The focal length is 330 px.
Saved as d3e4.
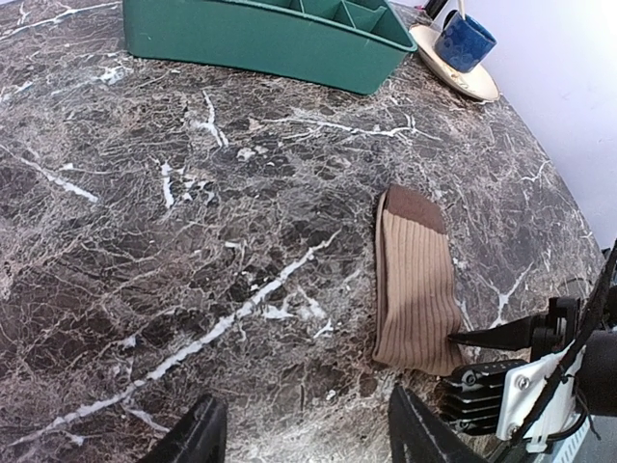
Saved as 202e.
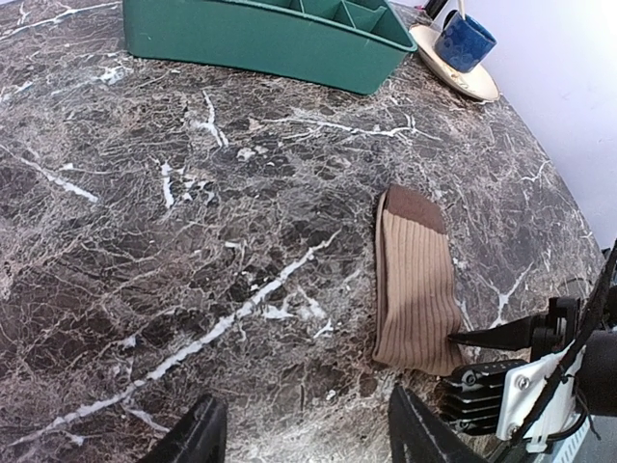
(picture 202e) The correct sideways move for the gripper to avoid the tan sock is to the left.
